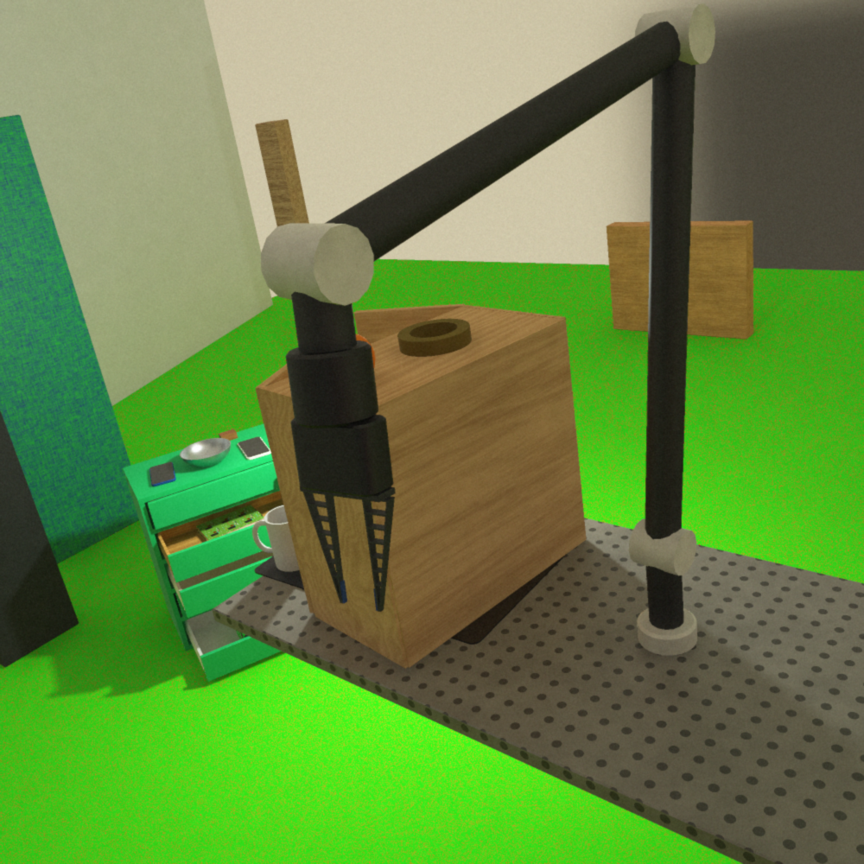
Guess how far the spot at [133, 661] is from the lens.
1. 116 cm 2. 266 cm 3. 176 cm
2.
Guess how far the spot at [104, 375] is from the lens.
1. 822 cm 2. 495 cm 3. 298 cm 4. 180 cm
2.
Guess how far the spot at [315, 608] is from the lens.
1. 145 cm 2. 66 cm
1.
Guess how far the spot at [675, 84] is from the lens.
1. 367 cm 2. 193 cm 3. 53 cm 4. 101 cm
4.
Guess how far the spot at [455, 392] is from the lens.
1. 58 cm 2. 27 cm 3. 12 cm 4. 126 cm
4.
